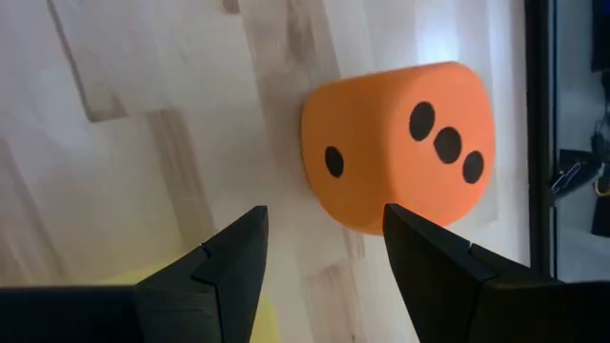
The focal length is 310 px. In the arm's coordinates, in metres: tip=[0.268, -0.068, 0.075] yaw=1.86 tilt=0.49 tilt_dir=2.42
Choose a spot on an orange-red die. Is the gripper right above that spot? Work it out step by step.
Orange-red die: at (396, 125)
Going straight down, the gripper lands at: (259, 184)
Offset right in the picture ≈ 0.038 m
Offset up in the picture ≈ 0.034 m
Picture right, in the arm's axes = (cos(yaw), sin(yaw)) = (cos(1.86), sin(1.86)) = (-0.285, 0.958)
Picture up, in the arm's axes = (-sin(yaw), cos(yaw)) = (-0.958, -0.285)
Move = offset right × picture right + offset up × picture up = 0.038 × (-0.285, 0.958) + 0.034 × (-0.958, -0.285) = (-0.043, 0.027) m
Goal = tip + move = (0.268, -0.068) + (-0.043, 0.027) = (0.225, -0.041) m
Length of the move = √((-0.043)² + 0.027²) = 0.051 m
Lined up (within 0.02 m)? 0.051 ≥ 0.02, so no
